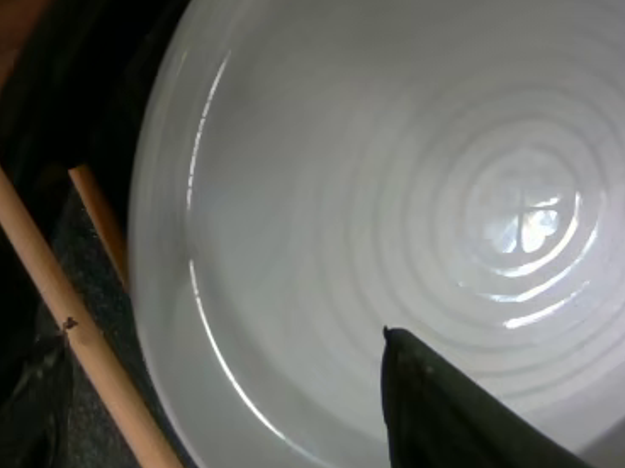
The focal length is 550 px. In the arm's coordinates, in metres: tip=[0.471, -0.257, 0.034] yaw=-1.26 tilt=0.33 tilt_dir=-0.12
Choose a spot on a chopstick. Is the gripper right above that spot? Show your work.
Chopstick: pixel (55, 309)
Where the gripper would land: (208, 294)
Error right in the image ≈ -0.031 m
Error up in the image ≈ 0.006 m (as if seen from straight overhead; perspective puts the point's pixel below the landing spot)
Image right, in the arm's axes = (cos(yaw), sin(yaw)) = (cos(-1.26), sin(-1.26)) = (0.306, -0.952)
Image up, in the arm's axes = (-sin(yaw), cos(yaw)) = (0.952, 0.306)
Move = error right × image right + error up × image up = -0.031 × (0.306, -0.952) + 0.006 × (0.952, 0.306) = (-0.004, 0.031) m
Goal = tip + move = (0.471, -0.257) + (-0.004, 0.031) = (0.467, -0.226) m
Distance to move = √((-0.004)² + 0.031²) = 0.031 m
Lined up (within 0.02 m)? 0.031 ≥ 0.02, so no
